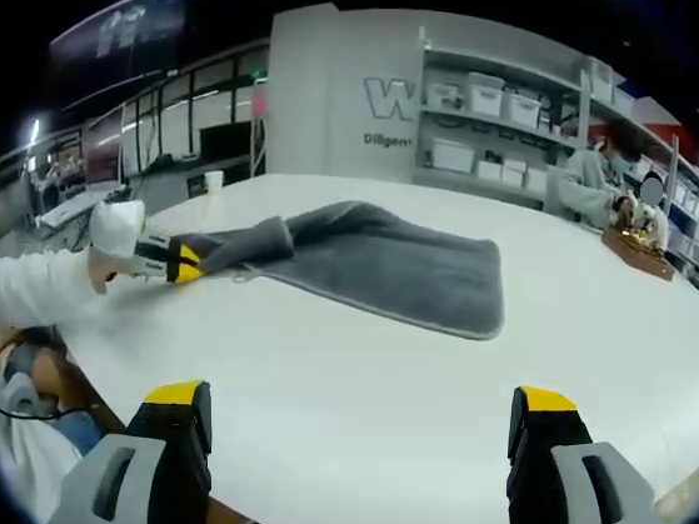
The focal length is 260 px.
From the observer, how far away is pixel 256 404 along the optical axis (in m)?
0.20

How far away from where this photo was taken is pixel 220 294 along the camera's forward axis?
343 mm

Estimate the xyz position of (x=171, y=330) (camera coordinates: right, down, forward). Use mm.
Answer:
(-220, 83, 266)

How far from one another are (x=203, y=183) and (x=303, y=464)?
101.41 inches

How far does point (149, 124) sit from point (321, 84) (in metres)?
3.94

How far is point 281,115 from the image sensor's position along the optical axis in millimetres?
2544

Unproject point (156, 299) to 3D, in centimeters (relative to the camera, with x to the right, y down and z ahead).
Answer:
(-28.9, 5.4, 31.8)

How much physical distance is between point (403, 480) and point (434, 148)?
2422 mm

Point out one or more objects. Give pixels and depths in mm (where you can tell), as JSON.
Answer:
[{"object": "brown wooden tray", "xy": [635, 251]}, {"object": "large white round-edged table", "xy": [464, 394], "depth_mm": 213}]

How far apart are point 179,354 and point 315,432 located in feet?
0.57

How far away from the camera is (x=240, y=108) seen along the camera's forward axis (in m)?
3.16

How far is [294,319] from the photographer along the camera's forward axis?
1.012 ft

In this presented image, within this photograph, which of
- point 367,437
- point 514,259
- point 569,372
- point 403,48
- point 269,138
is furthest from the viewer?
point 269,138

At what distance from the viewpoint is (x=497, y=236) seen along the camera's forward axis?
1.987ft

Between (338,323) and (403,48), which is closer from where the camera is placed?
(338,323)

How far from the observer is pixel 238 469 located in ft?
0.46

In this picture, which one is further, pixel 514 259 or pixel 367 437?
pixel 514 259

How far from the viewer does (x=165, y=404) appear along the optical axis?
2.83 inches
